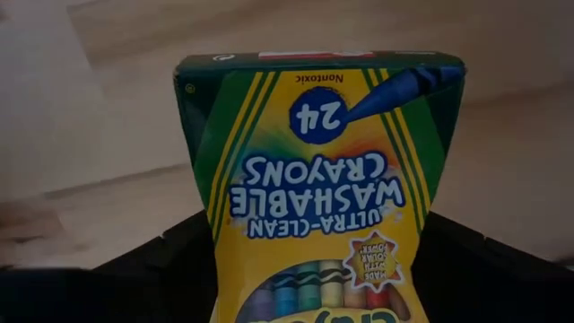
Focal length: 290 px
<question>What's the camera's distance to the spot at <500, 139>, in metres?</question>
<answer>Its depth is about 0.184 m.</answer>
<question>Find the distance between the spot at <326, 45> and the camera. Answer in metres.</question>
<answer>I'd say 0.157 m.</answer>
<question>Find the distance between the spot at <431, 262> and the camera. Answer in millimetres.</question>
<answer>It's roughly 80 mm from the lens.</answer>
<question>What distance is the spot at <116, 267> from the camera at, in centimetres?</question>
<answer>Depth: 5.8 cm.</answer>
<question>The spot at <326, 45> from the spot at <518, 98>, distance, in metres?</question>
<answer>Looks like 0.123 m.</answer>
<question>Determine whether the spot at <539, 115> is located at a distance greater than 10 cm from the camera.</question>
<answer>Yes</answer>
